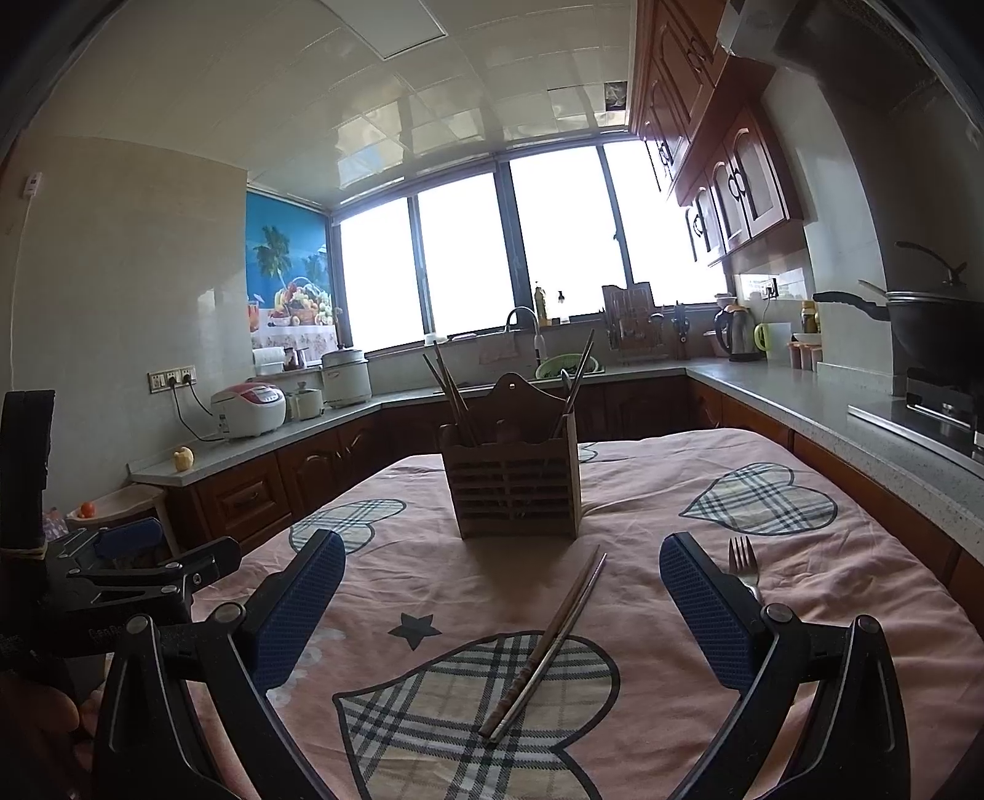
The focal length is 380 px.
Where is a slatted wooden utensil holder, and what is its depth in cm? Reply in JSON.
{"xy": [517, 484], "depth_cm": 41.6}
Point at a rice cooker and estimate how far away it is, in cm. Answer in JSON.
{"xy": [244, 409], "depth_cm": 122.5}
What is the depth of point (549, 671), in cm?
22.1
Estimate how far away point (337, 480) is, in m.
1.47
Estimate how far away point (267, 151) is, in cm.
134.2
